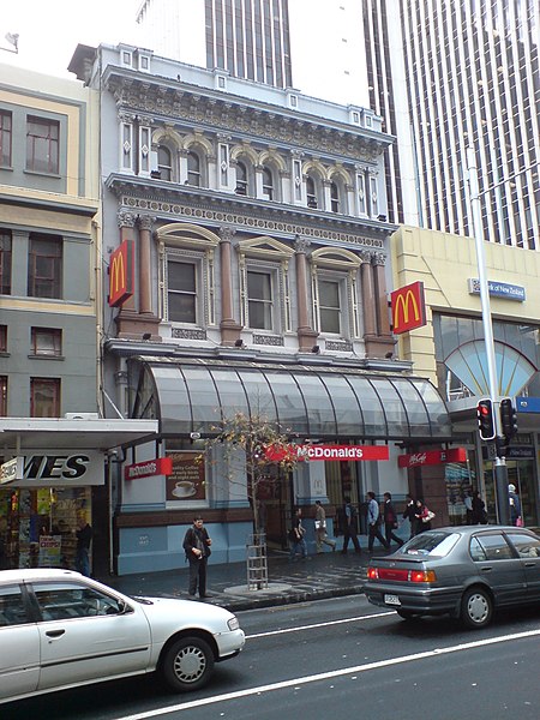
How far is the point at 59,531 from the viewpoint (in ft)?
68.0

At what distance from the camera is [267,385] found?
22.2 meters

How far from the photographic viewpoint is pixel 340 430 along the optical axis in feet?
74.0

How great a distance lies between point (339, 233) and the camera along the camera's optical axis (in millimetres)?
26750

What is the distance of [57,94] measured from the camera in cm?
2277

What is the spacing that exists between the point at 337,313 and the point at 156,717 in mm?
20477

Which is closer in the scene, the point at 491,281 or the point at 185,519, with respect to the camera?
the point at 185,519

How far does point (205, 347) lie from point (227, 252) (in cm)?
321

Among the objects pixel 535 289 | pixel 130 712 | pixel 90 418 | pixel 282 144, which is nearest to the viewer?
pixel 130 712

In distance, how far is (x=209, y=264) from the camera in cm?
2416

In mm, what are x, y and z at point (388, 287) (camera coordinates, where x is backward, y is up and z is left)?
(-27672, 2606, -4242)

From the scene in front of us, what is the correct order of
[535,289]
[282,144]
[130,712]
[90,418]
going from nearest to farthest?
[130,712] → [90,418] → [282,144] → [535,289]

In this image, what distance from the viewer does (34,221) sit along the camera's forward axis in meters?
21.1

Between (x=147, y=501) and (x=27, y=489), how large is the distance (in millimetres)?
3235

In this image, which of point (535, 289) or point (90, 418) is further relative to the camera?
point (535, 289)

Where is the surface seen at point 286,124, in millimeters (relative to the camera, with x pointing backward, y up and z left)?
(-26266, 8033, -552)

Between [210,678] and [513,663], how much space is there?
11.2 feet

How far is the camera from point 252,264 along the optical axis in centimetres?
2516

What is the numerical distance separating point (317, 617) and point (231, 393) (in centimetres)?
919

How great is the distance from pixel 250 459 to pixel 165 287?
7.83 metres

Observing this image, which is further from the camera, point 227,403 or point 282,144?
point 282,144

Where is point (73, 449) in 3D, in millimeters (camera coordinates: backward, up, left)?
(-20375, -2363, 5185)

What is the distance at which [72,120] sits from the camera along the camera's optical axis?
22.9 m
